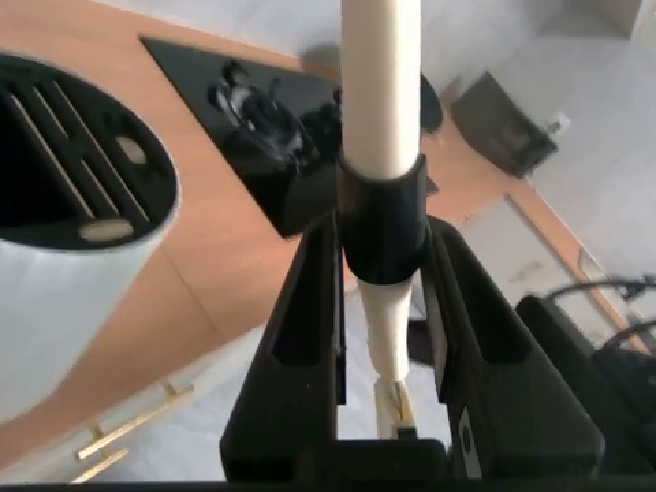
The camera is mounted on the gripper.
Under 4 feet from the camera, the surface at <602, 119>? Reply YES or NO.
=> NO
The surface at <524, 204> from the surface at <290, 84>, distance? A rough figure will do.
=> It's about 4 feet.
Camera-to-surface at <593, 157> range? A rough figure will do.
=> Around 6 feet.
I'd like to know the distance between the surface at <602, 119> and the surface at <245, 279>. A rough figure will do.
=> About 6 feet, straight-line.
